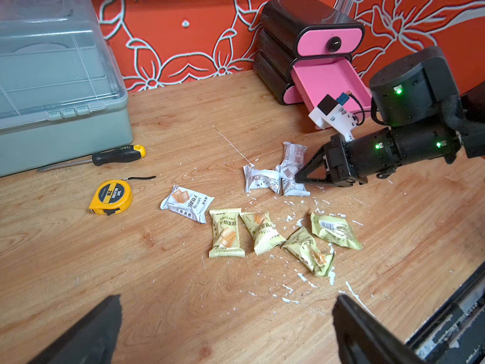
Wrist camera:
1. Which way should the gripper move sideways to back away from the yellow tape measure seen at column 111, row 196, left or right, from the camera's view?
a: left
b: right
b: right
2. Drag the screwdriver seen at column 118, row 154 horizontally toward the nearest side edge of the frame. Which of its sides is at the front, left or right?
a: right
b: left
b: left
3. Fill the blank with right or left so the sentence is incorrect for the camera view: 'The gripper is not to the ___ of the yellow tape measure seen at column 111, row 196.'
a: left
b: right
b: right
